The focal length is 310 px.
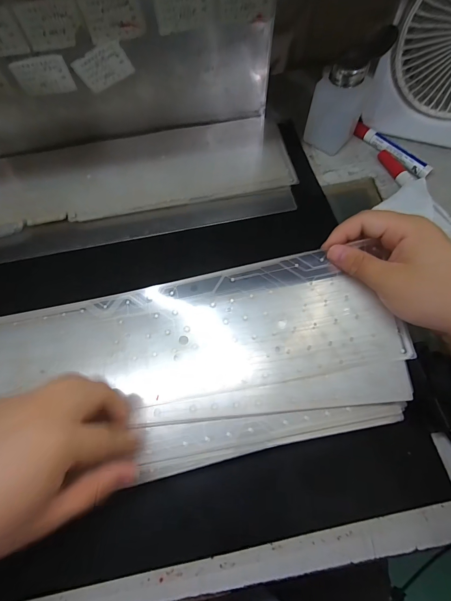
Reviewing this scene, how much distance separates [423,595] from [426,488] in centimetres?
106.0

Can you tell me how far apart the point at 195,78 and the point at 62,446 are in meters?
0.424

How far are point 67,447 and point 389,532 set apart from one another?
26.1 cm

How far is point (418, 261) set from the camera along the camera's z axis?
22.7 cm

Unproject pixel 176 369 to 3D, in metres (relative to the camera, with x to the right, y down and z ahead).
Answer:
(-0.045, 0.062, 0.279)

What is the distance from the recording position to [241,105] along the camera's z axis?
435mm

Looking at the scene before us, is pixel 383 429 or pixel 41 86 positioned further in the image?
pixel 41 86

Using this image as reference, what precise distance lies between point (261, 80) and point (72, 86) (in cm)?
23.5

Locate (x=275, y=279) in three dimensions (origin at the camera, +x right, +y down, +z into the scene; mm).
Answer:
(47, -19, 289)

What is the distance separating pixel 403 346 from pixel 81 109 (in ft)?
1.523

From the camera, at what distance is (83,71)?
1.170 feet

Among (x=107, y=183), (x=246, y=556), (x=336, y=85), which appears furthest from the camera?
(x=107, y=183)

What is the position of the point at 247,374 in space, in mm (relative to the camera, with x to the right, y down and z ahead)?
(20, 66, 275)

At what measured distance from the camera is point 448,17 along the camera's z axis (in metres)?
0.313

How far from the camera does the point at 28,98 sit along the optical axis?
370mm

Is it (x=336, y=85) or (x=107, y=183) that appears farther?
(x=107, y=183)

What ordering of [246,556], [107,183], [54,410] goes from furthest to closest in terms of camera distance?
[107,183]
[246,556]
[54,410]

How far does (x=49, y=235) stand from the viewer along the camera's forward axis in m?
0.374

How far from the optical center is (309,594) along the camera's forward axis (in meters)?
0.389

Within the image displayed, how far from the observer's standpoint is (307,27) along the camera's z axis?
0.494 m

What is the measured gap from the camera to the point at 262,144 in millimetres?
420

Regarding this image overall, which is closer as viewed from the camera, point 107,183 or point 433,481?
point 433,481

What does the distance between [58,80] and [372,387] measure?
1.538ft
